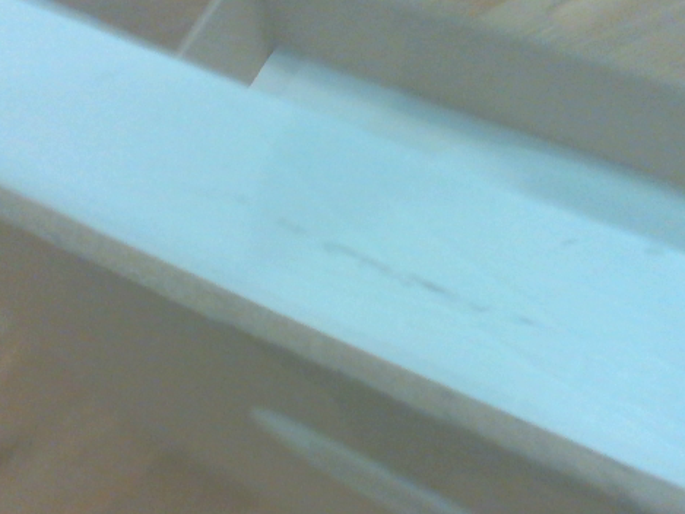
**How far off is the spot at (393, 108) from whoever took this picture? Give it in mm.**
Roughly 542 millimetres from the viewpoint.

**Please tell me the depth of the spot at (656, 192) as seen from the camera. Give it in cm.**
Depth: 48 centimetres.

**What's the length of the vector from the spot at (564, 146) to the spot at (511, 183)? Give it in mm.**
Somewhere around 36 millimetres.

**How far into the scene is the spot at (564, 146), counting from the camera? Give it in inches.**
It's about 20 inches away.

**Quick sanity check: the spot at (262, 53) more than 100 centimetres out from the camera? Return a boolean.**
False

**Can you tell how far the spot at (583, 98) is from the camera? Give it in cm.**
Roughly 47 centimetres from the viewpoint.

